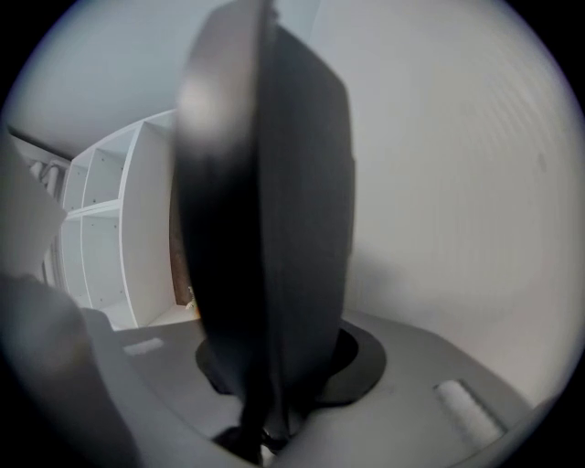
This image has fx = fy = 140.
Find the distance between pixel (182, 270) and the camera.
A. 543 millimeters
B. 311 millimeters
A.
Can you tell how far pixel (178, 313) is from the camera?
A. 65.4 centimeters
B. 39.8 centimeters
B.
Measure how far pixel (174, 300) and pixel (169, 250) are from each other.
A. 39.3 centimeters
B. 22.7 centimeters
B.
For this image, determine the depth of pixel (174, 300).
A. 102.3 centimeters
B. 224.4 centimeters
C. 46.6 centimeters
C.
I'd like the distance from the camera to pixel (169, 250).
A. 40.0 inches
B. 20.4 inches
B.
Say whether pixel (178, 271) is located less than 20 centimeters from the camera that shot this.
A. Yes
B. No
B.
